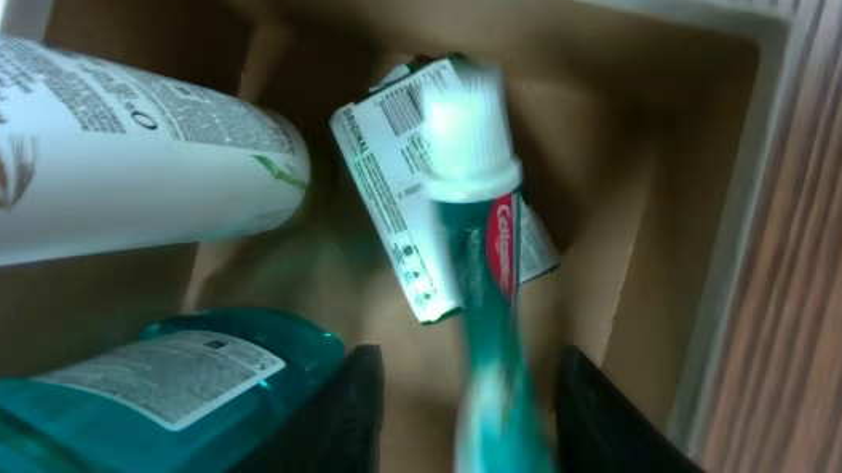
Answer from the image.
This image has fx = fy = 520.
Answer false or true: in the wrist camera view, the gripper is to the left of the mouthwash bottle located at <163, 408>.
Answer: false
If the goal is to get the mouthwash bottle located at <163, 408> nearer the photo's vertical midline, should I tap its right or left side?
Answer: left
